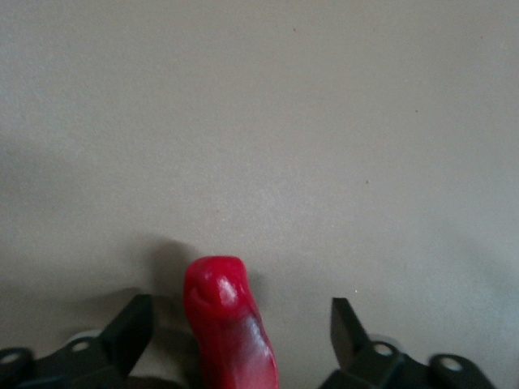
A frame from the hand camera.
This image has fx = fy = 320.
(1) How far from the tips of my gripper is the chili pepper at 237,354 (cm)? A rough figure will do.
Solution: about 3 cm
